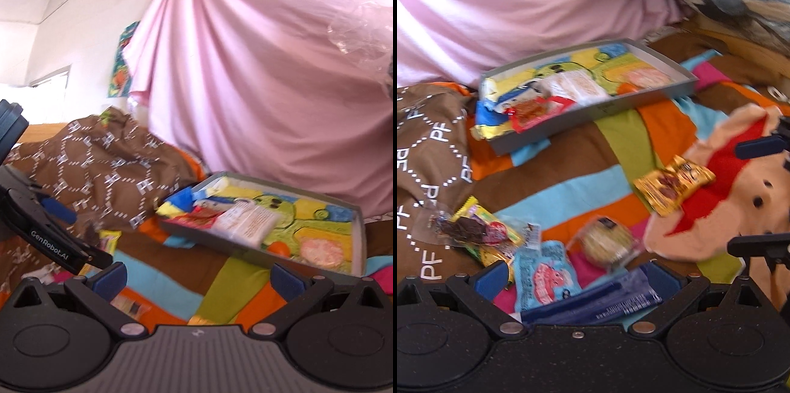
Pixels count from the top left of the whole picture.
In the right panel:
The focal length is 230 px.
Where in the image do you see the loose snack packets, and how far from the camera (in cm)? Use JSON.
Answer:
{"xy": [545, 271], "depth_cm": 20.4}

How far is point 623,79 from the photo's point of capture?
0.360m

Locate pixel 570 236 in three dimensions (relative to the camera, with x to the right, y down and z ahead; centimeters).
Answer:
(-2.5, 4.3, 23.8)

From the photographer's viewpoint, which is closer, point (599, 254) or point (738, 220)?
point (599, 254)

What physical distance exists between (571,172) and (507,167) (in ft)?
0.324

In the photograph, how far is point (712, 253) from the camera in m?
0.200

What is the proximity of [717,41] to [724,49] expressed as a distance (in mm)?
35

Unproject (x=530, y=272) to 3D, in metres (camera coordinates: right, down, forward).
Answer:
(-0.060, 0.074, 0.205)

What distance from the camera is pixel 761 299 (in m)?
0.069

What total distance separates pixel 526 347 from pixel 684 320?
50mm

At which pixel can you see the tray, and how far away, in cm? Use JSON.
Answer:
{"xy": [605, 107], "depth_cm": 29.7}

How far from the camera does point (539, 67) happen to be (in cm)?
42.5

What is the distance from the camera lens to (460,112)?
28.0 centimetres

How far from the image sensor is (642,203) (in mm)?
270

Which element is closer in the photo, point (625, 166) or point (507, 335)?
point (507, 335)

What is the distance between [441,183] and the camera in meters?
0.229

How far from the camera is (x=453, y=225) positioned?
206 millimetres

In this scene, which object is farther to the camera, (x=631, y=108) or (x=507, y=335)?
(x=631, y=108)

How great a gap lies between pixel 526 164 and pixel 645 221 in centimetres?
17.3
